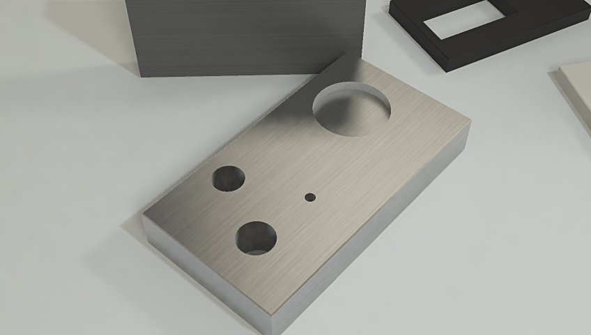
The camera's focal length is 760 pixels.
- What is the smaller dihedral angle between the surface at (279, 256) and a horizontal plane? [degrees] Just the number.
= 0
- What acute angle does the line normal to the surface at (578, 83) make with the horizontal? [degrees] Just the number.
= 90
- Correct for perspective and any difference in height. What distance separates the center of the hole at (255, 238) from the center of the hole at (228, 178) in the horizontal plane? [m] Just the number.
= 0.033
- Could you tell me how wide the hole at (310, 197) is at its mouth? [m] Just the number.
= 0.005
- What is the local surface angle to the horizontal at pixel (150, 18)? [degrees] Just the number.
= 90
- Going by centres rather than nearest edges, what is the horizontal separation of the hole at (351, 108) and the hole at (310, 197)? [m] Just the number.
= 0.056
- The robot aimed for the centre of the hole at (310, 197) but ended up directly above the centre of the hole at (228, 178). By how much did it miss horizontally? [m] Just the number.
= 0.036
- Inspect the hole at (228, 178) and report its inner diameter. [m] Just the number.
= 0.014
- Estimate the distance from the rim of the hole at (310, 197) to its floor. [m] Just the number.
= 0.005
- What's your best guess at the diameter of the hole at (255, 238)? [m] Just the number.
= 0.017
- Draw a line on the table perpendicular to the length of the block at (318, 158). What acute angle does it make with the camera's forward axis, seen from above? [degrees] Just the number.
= 49
